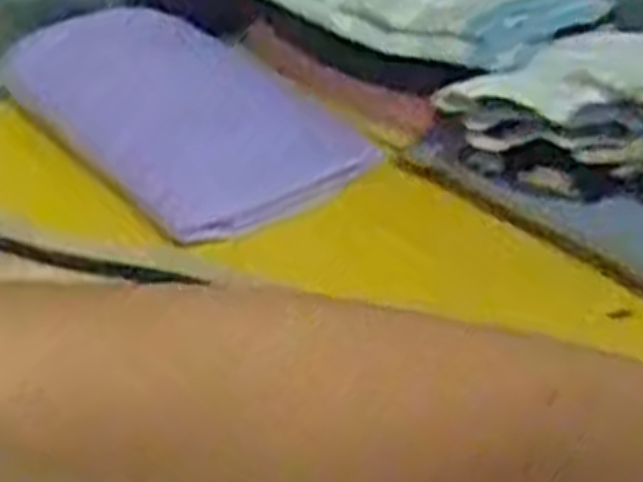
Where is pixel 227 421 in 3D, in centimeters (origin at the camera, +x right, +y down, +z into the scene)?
(-2.7, 5.2, 35.9)

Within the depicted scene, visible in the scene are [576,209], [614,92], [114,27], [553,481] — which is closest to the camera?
[553,481]

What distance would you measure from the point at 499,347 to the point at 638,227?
13.68 inches

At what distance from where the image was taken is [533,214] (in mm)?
683

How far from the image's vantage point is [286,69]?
2.482 ft

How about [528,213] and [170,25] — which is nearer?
[528,213]

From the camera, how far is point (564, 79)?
2.065 feet

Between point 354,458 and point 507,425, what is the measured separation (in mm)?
45

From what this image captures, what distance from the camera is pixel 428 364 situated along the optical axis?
0.335m

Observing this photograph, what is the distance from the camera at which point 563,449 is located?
32.4 centimetres

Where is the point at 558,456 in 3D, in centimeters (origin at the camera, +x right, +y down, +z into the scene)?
(6.0, 5.5, 32.5)

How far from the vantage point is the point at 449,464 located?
0.338 m

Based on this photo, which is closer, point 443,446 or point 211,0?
point 443,446

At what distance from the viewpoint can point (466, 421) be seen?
13.15 inches

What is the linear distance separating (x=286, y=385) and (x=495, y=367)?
60mm

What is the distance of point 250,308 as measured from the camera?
0.350 m

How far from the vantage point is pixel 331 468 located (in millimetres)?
350

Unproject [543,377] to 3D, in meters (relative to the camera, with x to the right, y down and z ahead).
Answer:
(0.056, 0.035, 0.323)

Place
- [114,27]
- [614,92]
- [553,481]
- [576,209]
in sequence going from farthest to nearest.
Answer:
[114,27]
[576,209]
[614,92]
[553,481]

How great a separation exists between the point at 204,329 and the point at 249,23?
1.421 feet

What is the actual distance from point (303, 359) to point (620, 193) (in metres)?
0.331

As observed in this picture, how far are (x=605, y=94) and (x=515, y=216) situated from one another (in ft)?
0.357

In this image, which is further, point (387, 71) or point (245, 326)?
point (387, 71)
